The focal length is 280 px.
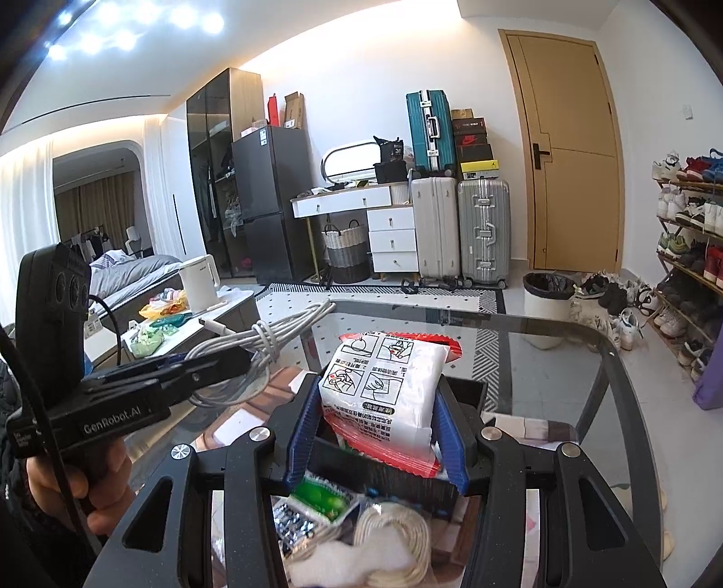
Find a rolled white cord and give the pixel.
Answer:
(421,537)

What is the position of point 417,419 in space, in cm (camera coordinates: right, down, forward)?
(1.5, 3.8, 9.4)

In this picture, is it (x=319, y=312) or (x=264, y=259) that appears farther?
(x=264, y=259)

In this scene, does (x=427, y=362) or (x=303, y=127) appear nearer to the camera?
(x=427, y=362)

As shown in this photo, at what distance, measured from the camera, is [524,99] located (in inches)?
56.68

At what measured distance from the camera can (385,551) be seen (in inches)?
5.91

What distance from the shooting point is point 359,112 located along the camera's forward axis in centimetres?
194.5

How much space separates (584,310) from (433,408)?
1629mm

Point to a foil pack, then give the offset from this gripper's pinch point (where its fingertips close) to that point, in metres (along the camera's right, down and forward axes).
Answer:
(294,525), offset (-0.069, 0.141, 0.046)

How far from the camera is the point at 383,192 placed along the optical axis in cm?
179.3

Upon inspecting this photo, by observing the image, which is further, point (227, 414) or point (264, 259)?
point (264, 259)

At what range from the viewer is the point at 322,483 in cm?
22.0

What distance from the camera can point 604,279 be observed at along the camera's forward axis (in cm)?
141.0

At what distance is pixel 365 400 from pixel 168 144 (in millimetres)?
3923

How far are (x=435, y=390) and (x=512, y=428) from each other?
0.786 ft

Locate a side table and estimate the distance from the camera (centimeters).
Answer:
(187,326), 90.9 centimeters

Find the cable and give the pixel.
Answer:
[271,335]

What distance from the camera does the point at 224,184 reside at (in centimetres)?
229.4

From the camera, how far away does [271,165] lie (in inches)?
75.56

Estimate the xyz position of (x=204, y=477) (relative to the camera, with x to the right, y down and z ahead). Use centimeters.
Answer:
(-5.1, 4.9, 6.0)

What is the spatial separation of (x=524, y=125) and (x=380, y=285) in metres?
1.76
